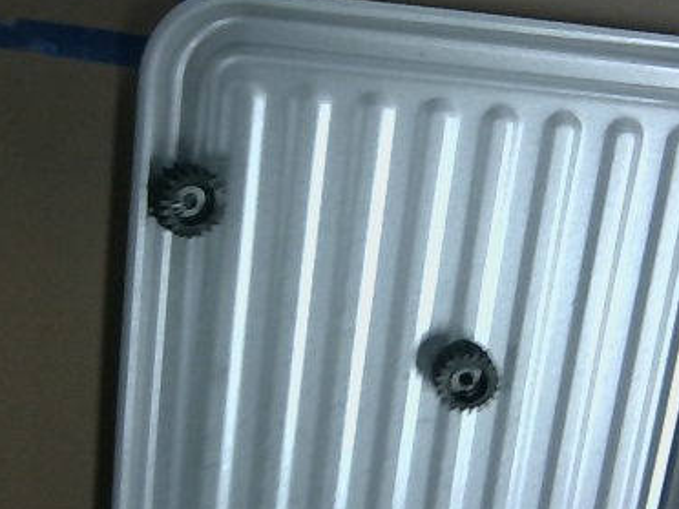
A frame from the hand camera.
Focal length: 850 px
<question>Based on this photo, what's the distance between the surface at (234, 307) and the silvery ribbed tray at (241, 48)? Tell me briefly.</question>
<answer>~0.083 meters</answer>
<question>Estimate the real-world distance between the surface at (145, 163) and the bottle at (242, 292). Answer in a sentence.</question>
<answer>I'd need a view that shows the bottle, and this one doesn't.</answer>
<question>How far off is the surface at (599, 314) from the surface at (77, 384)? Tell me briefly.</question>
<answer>Around 0.176 meters.</answer>
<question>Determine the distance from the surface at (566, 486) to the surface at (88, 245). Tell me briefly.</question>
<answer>Just about 0.183 meters.</answer>
